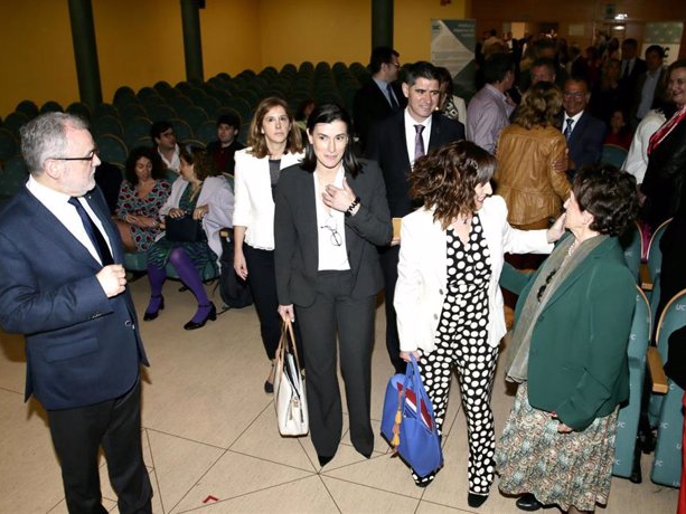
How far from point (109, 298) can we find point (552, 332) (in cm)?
150

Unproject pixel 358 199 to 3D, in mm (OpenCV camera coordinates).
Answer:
(64, -234, 2435)

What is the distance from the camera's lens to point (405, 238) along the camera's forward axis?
7.57 feet

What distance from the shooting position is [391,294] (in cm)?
347

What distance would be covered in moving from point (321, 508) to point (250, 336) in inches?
71.4

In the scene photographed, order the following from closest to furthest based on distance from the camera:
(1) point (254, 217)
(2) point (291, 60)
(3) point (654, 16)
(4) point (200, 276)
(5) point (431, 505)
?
(5) point (431, 505) < (1) point (254, 217) < (4) point (200, 276) < (3) point (654, 16) < (2) point (291, 60)

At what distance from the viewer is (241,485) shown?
285 cm

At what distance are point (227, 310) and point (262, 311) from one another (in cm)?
143

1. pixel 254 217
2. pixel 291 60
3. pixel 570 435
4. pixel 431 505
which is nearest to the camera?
pixel 570 435

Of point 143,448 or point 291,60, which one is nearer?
point 143,448

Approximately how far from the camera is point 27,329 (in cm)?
187

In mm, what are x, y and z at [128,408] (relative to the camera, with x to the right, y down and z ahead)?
(-822, 581, 2324)

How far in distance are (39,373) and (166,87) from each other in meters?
10.6

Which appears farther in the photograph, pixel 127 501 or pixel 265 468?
pixel 265 468

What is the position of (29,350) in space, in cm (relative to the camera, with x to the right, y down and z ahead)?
(-107, 32, 207)

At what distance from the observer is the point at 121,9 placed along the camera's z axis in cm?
1385

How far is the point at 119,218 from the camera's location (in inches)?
186

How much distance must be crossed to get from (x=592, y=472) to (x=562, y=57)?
37.3 ft

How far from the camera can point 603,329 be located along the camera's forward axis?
1923 millimetres

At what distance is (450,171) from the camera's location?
2.17 meters

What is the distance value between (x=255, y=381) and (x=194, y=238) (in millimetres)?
1305

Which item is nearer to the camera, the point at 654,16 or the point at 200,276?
the point at 200,276

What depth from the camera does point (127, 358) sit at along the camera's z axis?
7.22ft
